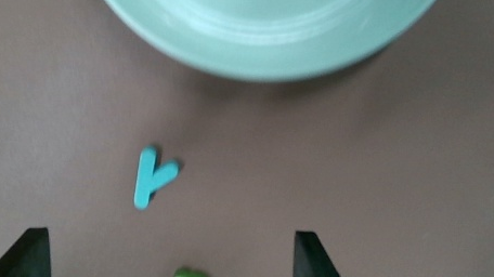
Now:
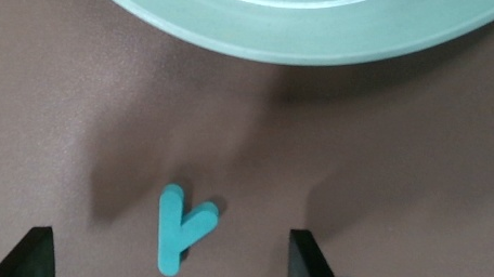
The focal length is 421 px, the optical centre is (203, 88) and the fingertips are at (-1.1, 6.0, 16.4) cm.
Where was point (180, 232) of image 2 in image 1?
[151, 179]
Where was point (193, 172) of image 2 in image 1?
[163, 139]
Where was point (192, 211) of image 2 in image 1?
[161, 165]
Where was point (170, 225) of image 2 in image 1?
[145, 174]
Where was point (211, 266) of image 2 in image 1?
[171, 204]
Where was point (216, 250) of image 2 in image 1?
[175, 193]
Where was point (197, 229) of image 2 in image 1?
[163, 178]
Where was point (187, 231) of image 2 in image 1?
[156, 179]
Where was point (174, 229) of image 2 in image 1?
[148, 177]
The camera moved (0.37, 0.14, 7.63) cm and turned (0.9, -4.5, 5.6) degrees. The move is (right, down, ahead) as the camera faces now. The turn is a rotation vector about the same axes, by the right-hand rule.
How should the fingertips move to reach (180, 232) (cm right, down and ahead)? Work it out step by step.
Same point in image 1: (151, 179)
Lens distortion: small
Corrected for the turn = (151, 179) rotated by (-0.9, 4.5, -5.6) degrees = (194, 188)
Disparity in y = 188 - 232 = -44 px
Pixels from centre = 188 - 88 = 100 px
Depth = (focal length * move down - pixels from centre * move ahead) / disparity = (421 * 0.14 - 100 * 7.63) / (-44) = (58.94 - 763) / (-44) = -704.06 / (-44) = 16.0 cm
Right of the camera = (x - centre x) * depth / focal length = (180 - 203) * 16.0 / 421 = -0.9 cm
Down from the camera = (y - centre y) * depth / focal length = (232 - 88) * 16.0 / 421 = 5.5 cm
Offset = (right, down, depth) - fingertips = (-0.9, 5.5, 16.0) - (-1.1, 6.0, 16.4) = (0.2, -0.5, -0.4) cm
Is that point where the fingertips would close? yes
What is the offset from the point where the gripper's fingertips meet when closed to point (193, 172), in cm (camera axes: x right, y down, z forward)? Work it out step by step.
Same point in image 1: (163, 139)
Lens distortion: small
Corrected for the turn = (163, 139) rotated by (-0.9, 4.5, -5.6) degrees = (202, 148)
Disparity in y = 148 - 172 = -24 px
Pixels from centre = 148 - 88 = 60 px
Depth = (focal length * move down - pixels from centre * move ahead) / disparity = (421 * 0.14 - 60 * 7.63) / (-24) = (58.94 - 457.8) / (-24) = -398.86 / (-24) = 16.6 cm
Right of the camera = (x - centre x) * depth / focal length = (193 - 203) * 16.6 / 421 = -0.4 cm
Down from the camera = (y - centre y) * depth / focal length = (172 - 88) * 16.6 / 421 = 3.3 cm
Offset = (right, down, depth) - fingertips = (-0.4, 3.3, 16.6) - (-1.1, 6.0, 16.4) = (0.7, -2.7, 0.2) cm
Is that point where the fingertips would close? no
